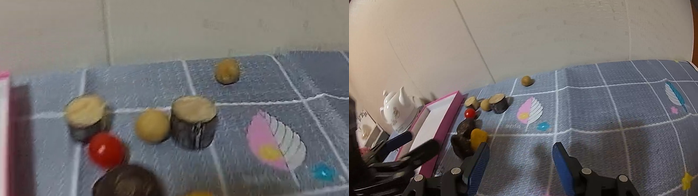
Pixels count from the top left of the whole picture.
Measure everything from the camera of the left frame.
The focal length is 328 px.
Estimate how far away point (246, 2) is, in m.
0.323
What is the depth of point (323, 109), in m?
0.283
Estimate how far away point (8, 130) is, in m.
0.231
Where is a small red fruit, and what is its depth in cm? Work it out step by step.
Location: (107, 149)
Edge pixels: (99, 165), (114, 135)
Size in the image = sqrt((114 - 99)**2 + (165 - 135)**2) = 34 px
Physical size ~ 2.4 cm
Depth = focal length * physical size / size in the image = 328 * 2.4 / 34 = 23.2 cm
